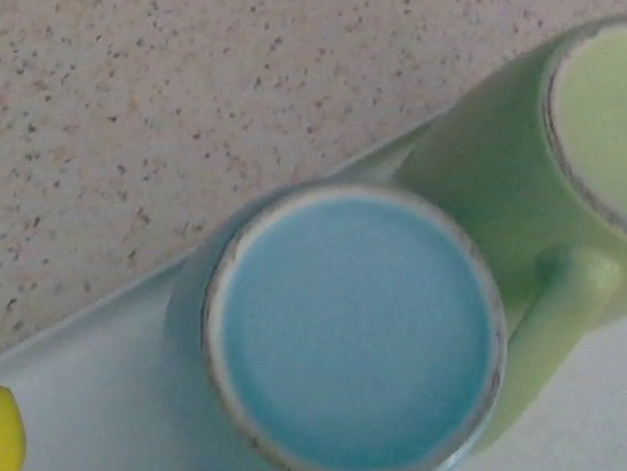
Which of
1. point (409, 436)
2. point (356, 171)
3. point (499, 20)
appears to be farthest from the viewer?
point (499, 20)

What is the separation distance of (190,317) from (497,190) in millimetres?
76

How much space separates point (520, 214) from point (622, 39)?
0.047 meters

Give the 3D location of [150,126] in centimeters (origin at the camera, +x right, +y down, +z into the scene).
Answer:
(-6.0, -4.1, 23.1)

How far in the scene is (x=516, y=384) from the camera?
0.153m

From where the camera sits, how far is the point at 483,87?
160 millimetres

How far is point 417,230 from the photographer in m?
0.121

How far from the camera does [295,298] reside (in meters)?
0.114

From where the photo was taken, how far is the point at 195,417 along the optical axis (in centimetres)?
11.9

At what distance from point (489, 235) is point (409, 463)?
0.199 feet

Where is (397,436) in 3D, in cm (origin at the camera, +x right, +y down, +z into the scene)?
(1.5, 3.5, 11.2)

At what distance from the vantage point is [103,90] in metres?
0.232

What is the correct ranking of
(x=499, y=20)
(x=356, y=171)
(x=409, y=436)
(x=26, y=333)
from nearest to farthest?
(x=409, y=436), (x=26, y=333), (x=356, y=171), (x=499, y=20)

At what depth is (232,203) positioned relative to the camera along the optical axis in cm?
22.7

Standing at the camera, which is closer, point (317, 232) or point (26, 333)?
point (317, 232)

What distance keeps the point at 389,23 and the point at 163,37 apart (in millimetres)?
93

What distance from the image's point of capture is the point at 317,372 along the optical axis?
0.368 ft

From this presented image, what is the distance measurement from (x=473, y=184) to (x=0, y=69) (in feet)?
0.589

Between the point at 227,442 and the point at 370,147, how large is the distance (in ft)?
0.491

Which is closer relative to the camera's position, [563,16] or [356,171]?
[356,171]

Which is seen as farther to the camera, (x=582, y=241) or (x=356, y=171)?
(x=356, y=171)

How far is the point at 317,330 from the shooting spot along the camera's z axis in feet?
0.373

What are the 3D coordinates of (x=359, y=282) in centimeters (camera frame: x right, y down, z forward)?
(0.9, 0.8, 11.7)
